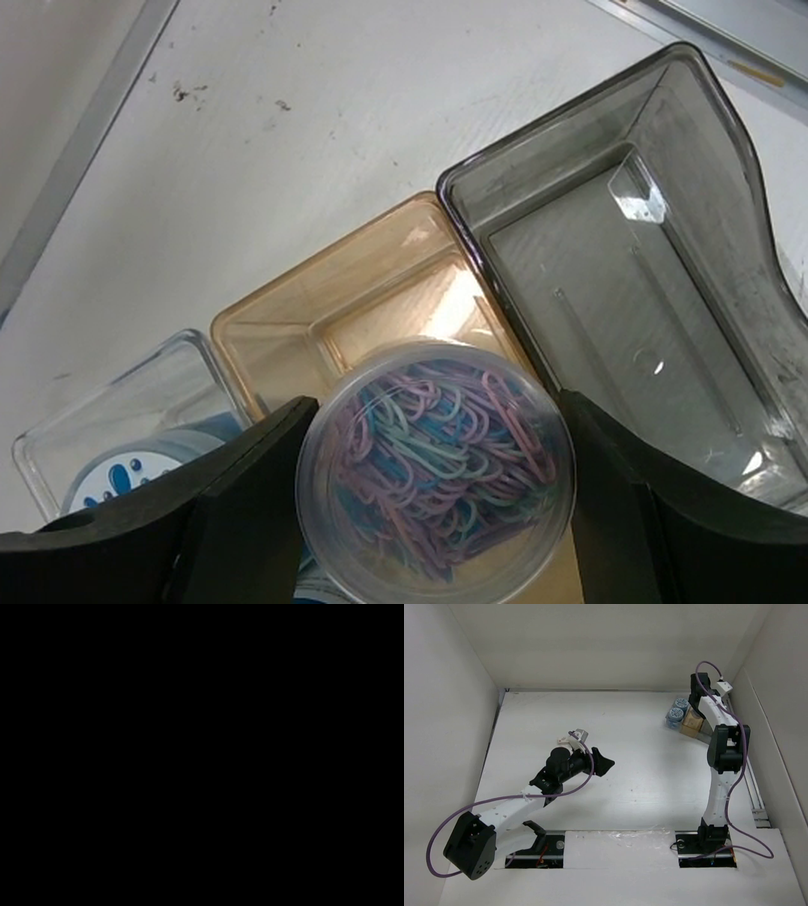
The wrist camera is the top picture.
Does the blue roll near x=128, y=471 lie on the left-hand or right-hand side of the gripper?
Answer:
The answer is left.
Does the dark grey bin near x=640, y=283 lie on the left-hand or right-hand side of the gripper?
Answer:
The answer is right.
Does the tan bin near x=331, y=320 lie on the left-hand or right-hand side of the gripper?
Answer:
The answer is left.
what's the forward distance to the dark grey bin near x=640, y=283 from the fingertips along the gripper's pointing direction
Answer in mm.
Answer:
Approx. 74 mm.
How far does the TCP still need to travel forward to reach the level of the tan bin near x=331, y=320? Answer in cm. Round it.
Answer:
The tan bin near x=331, y=320 is 7 cm ahead.
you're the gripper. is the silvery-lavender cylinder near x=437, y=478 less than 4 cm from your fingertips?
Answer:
yes
